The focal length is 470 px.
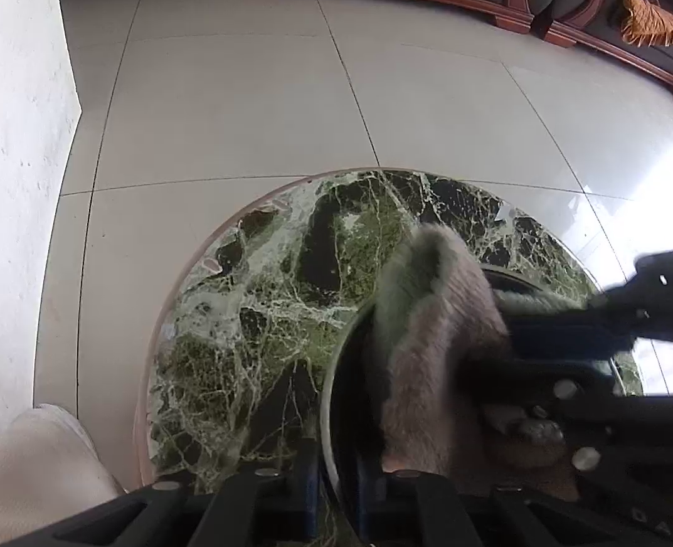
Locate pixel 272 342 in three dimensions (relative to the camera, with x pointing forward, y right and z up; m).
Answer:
(0.220, -0.031, -0.033)

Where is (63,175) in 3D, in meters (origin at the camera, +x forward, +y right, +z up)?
(0.871, -0.583, 0.232)

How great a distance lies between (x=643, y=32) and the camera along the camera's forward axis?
153.8 cm

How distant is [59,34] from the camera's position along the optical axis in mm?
749

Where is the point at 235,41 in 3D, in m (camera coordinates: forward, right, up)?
(1.231, -0.290, 0.693)

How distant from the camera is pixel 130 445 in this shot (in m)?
0.629

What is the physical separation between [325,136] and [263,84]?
0.246 metres

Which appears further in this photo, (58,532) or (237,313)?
(237,313)

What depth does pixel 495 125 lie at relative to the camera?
1.248 m

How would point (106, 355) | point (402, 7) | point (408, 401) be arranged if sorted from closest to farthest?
point (408, 401)
point (106, 355)
point (402, 7)

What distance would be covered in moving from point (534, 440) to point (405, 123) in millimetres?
1110

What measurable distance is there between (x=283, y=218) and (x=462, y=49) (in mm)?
1499

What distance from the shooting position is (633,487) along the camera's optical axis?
0.300 feet

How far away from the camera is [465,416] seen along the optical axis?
154 mm

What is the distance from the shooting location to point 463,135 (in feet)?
3.888

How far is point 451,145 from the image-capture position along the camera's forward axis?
1.148 meters

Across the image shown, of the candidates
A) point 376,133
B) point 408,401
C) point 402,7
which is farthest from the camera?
point 402,7

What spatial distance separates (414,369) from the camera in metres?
0.148

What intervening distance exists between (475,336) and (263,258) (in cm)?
12.6

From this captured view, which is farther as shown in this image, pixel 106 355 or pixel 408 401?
pixel 106 355

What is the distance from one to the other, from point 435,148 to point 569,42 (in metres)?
1.226

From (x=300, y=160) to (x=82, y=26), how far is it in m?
0.953

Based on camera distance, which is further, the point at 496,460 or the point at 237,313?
the point at 237,313
